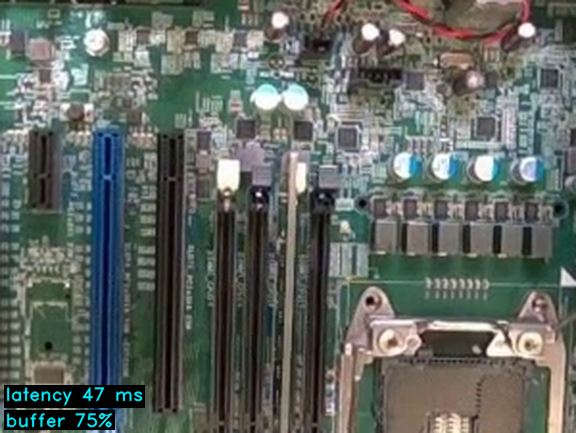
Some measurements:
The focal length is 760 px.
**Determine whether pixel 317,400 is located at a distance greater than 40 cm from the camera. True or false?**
false

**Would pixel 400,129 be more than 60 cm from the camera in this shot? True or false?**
false

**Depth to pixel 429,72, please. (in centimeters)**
around 26.1 cm

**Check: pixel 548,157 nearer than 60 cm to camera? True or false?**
true

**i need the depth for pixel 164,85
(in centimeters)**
around 25.1 cm

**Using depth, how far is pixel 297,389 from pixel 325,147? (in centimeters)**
around 8.1 cm

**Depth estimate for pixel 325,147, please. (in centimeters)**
around 25.6 cm

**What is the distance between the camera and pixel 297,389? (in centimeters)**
around 25.0 cm

